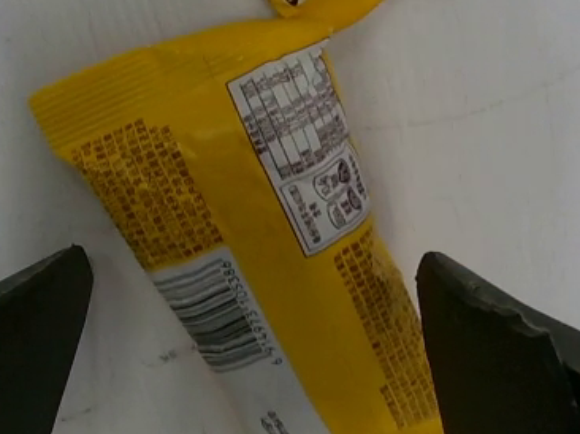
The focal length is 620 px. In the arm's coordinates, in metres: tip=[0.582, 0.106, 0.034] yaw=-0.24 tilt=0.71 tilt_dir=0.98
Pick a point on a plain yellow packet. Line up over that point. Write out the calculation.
Plain yellow packet: at (246, 282)
Going straight down, the gripper lands at: (251, 265)
Offset right in the picture ~ -0.004 m
Offset up in the picture ~ 0.000 m
Picture right, in the arm's axes = (cos(yaw), sin(yaw)) = (cos(-0.24), sin(-0.24)) = (0.971, -0.238)
Picture up, in the arm's axes = (-sin(yaw), cos(yaw)) = (0.238, 0.971)
Move = offset right * picture right + offset up * picture up = -0.004 * (0.971, -0.238) + 0.000 * (0.238, 0.971) = (-0.004, 0.001) m
New position = tip + move = (0.582, 0.106) + (-0.004, 0.001) = (0.578, 0.107) m
Length of the move = sqrt((-0.004)**2 + 0.001**2) = 0.004 m
Lined up to begin with (within 0.02 m)? 0.004 < 0.02, so yes
